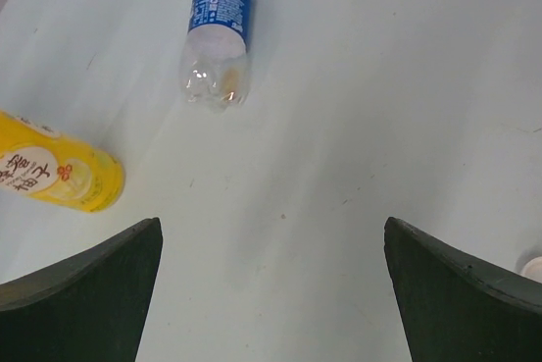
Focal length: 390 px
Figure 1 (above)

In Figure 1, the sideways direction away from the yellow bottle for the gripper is right.
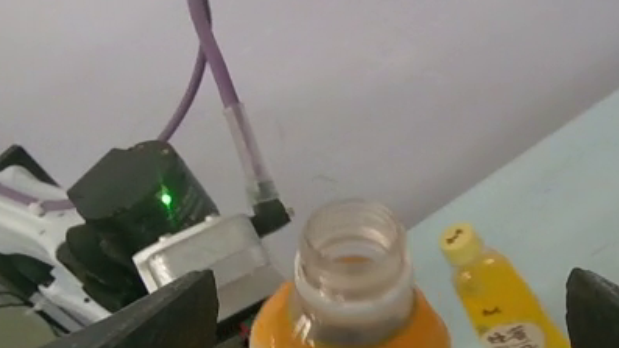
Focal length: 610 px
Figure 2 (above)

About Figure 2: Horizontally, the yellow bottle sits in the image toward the right.
